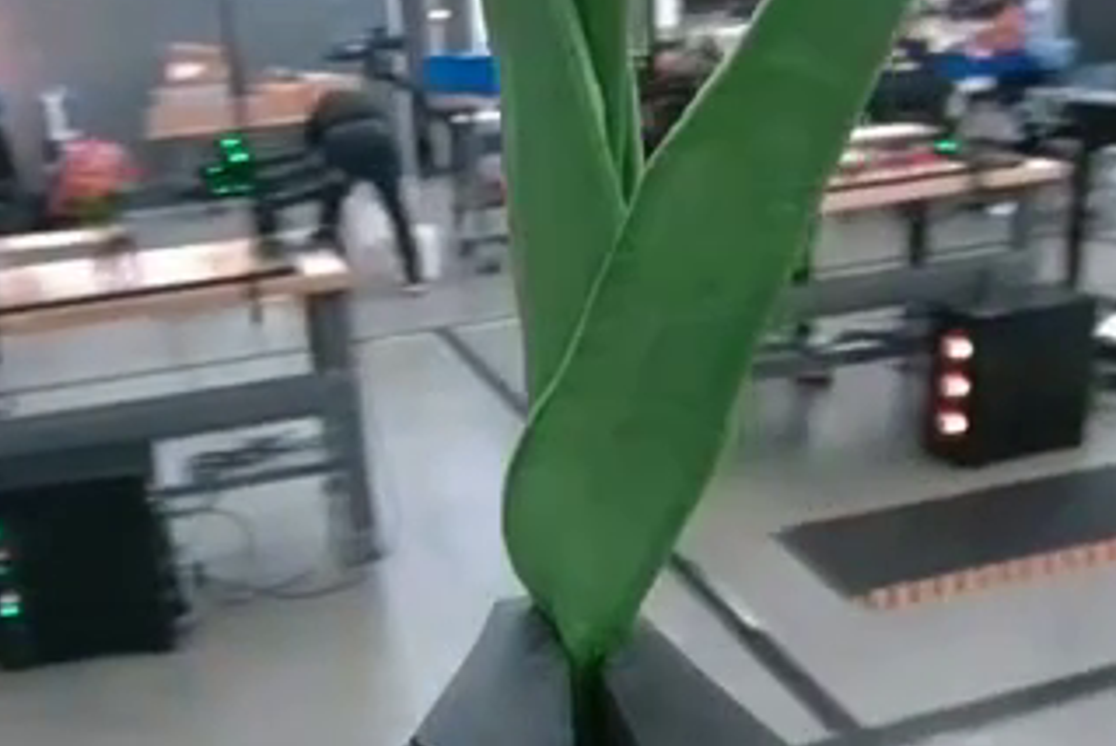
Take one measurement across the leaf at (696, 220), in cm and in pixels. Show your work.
Real size ≈ 1.3 cm
Opposite edges: (637, 192), (792, 266)
Apparent size = √((792 - 637)² + (266 - 192)²) = 172 px
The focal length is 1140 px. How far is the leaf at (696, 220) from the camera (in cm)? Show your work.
Distance = focal length × real size / apparent size = 1140 × 1.3 / 172 = 8.6 cm
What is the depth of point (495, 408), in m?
4.234
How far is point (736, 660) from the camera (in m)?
2.554
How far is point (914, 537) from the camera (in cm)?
300.4
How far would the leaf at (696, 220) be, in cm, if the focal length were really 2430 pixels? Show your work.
Distance = focal length × real size / apparent size = 2430 × 1.3 / 172 = 18.4 cm
